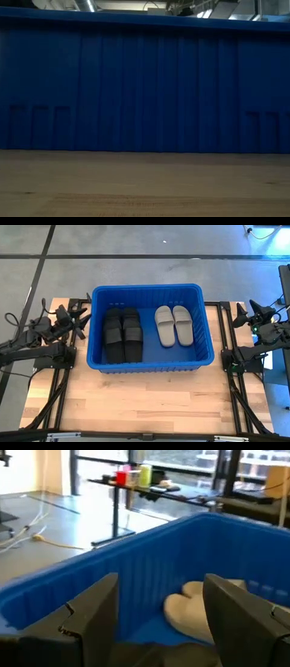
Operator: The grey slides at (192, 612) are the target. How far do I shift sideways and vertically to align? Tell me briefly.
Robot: Just 9.5 centimeters right and 25.2 centimeters down.
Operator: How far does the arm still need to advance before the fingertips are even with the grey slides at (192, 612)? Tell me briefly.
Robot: 33.6 centimeters more.
